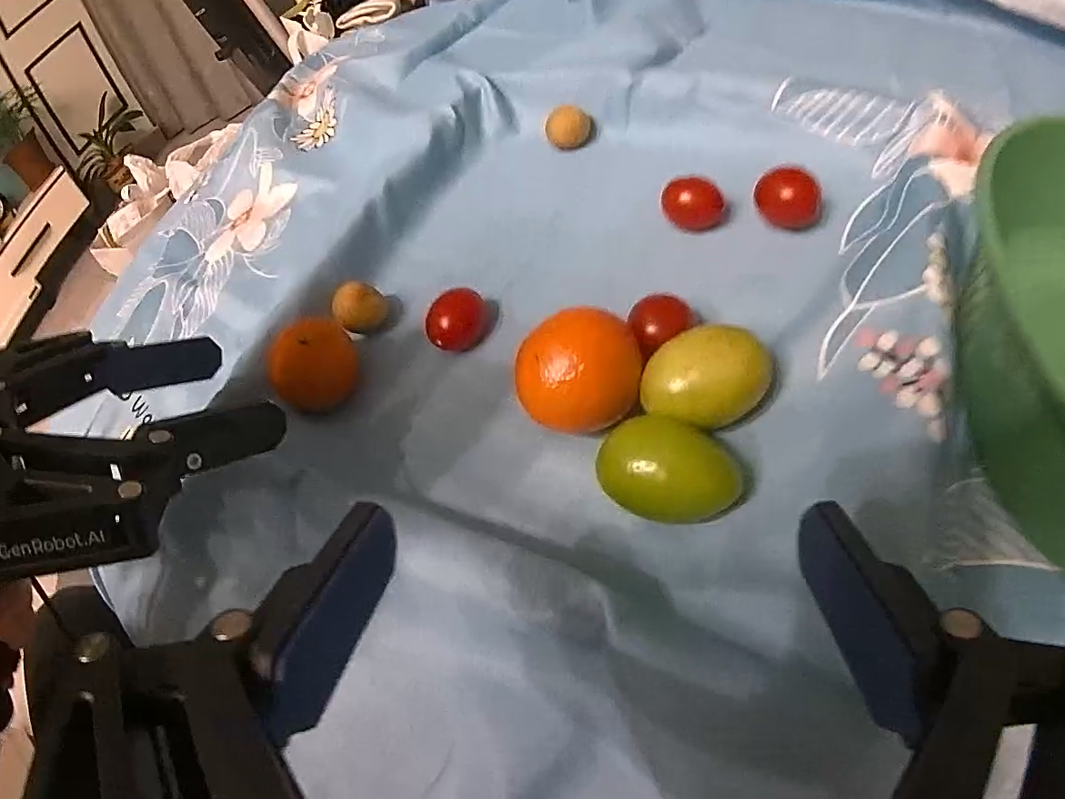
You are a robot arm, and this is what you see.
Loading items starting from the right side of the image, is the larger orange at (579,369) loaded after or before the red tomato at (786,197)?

after

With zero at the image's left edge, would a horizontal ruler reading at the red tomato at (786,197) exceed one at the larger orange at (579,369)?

yes

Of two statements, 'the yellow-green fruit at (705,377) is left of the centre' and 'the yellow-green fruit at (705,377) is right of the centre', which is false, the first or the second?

the first

